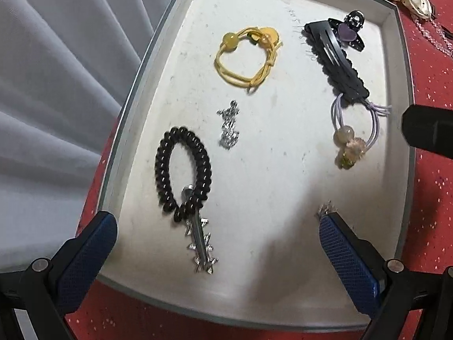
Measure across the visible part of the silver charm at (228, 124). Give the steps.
Real span ~ 2.9 cm
Endpoints: (227, 108), (231, 147)
Span in pixels = sqrt((231 - 227)**2 + (147 - 108)**2) = 39 px
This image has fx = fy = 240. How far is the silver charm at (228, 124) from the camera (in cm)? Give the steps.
Depth = focal length * real span / span in pixels = 240 * 2.9 / 39 = 17.8 cm
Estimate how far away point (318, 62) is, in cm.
18.6
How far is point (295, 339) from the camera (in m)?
0.141
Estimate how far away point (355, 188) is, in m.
0.164
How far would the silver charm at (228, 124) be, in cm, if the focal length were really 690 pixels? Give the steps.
Depth = focal length * real span / span in pixels = 690 * 2.9 / 39 = 51.3 cm
